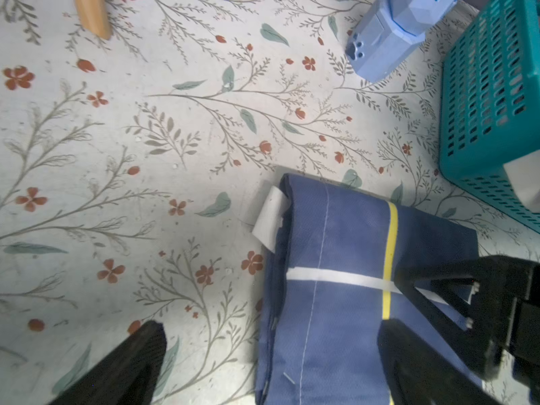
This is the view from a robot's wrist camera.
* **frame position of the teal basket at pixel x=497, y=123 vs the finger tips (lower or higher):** higher
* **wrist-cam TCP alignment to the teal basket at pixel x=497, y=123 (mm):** right: 211, up: 54
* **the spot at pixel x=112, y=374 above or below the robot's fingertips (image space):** below
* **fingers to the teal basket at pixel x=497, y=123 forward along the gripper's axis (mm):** 154
